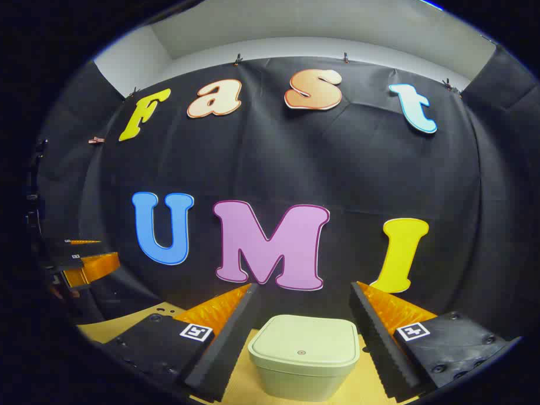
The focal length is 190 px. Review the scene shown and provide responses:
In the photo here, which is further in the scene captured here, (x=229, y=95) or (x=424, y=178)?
(x=229, y=95)

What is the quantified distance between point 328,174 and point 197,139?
472 millimetres

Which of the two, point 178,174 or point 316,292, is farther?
point 178,174

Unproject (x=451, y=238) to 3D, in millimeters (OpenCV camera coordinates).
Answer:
(606, 141, 401)

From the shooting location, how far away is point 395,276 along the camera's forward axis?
453mm

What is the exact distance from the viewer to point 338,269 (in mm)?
501

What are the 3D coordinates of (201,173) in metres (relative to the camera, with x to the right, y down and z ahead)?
(-0.235, -0.109, 0.598)

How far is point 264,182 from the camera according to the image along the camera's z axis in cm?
55.4

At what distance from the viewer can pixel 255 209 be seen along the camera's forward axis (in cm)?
55.7

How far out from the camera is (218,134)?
0.594m

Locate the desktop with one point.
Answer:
(236, 382)

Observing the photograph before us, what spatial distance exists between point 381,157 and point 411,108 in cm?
28.5

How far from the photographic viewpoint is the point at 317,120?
1.716 feet

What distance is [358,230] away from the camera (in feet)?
1.601

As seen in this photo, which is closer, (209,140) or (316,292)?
(316,292)

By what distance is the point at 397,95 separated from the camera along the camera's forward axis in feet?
1.508

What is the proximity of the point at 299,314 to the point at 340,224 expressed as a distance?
39.0cm

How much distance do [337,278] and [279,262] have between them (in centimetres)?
18.8
